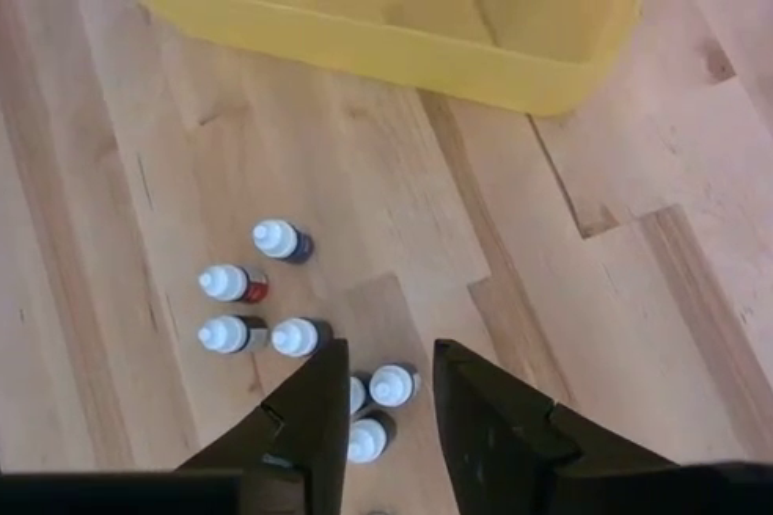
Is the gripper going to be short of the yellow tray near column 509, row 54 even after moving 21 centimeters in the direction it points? no
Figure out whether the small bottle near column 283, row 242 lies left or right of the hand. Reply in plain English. The small bottle near column 283, row 242 lies to the gripper's left.
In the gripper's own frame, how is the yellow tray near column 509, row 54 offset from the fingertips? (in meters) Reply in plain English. The hand-frame displacement from the fingertips to the yellow tray near column 509, row 54 is 0.048 meters to the right, 0.068 meters up and 0.111 meters forward.
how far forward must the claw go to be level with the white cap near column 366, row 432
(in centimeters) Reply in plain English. The approach depth from the fingertips to the white cap near column 366, row 432 is about 8.5 centimeters.
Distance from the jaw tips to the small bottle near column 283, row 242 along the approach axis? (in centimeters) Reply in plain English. The along-axis distance from the fingertips to the small bottle near column 283, row 242 works out to 13.4 centimeters.
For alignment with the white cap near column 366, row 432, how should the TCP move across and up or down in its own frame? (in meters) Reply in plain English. The in-plane displacement from the gripper axis to the white cap near column 366, row 432 amounts to 0.004 meters to the left and 0.082 meters down.
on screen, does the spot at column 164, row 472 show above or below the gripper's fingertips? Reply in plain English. The spot at column 164, row 472 appears below the gripper's fingertips in the frame.
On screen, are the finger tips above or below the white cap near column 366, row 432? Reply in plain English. The finger tips appear above the white cap near column 366, row 432 in the shot.
